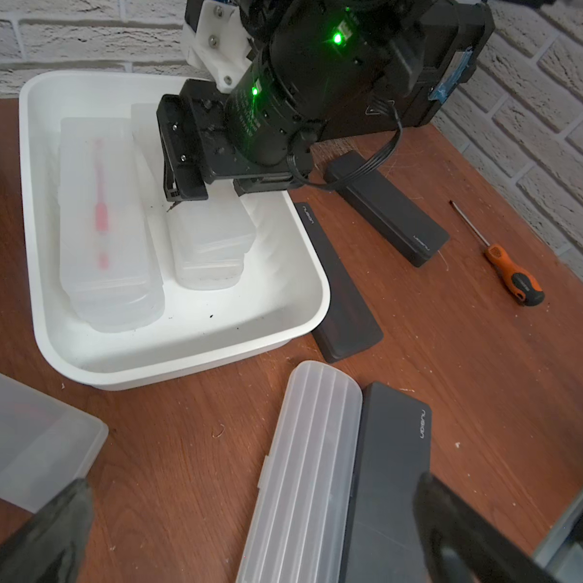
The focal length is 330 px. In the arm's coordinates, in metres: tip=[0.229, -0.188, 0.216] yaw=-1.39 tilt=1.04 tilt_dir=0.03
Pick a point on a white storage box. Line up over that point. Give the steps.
White storage box: pixel (180, 368)
Spot straight below the gripper: (195, 505)
Gap right in the image ≈ -0.025 m
Gap up in the image ≈ 0.080 m
Image right, in the arm's axes = (cos(yaw), sin(yaw)) = (cos(-1.39), sin(-1.39)) = (0.180, -0.984)
Image up, in the arm's axes = (-sin(yaw), cos(yaw)) = (0.984, 0.180)
Move = gap right * image right + gap up * image up = -0.025 * (0.180, -0.984) + 0.080 * (0.984, 0.180) = (0.074, 0.039) m
Target = tip + move = (0.229, -0.188) + (0.074, 0.039) = (0.303, -0.149) m
Distance to move = sqrt(0.074^2 + 0.039^2) = 0.084 m
Lined up before the move (within 0.02 m)? 0.084 >= 0.02, so no
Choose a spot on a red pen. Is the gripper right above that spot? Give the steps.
Red pen: pixel (104, 227)
Spot straight below the gripper: (195, 505)
Gap right in the image ≈ -0.106 m
Gap up in the image ≈ 0.202 m
Image right, in the arm's axes = (cos(yaw), sin(yaw)) = (cos(-1.39), sin(-1.39)) = (0.180, -0.984)
Image up, in the arm's axes = (-sin(yaw), cos(yaw)) = (0.984, 0.180)
Move = gap right * image right + gap up * image up = -0.106 * (0.180, -0.984) + 0.202 * (0.984, 0.180) = (0.180, 0.141) m
Target = tip + move = (0.229, -0.188) + (0.180, 0.141) = (0.409, -0.047) m
Distance to move = sqrt(0.180^2 + 0.141^2) = 0.229 m
Lined up (within 0.02 m)? 0.229 >= 0.02, so no
